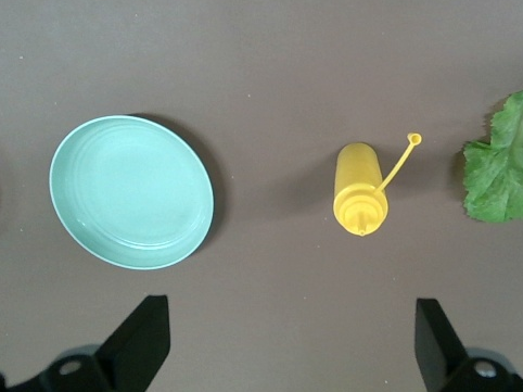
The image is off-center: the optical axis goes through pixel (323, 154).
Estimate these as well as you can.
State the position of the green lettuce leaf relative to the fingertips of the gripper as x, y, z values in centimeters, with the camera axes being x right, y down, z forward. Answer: (22.9, -3.0, 32.5)
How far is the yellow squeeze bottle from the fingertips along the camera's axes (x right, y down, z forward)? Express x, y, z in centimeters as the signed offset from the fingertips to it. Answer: (4.2, -1.8, 19.2)
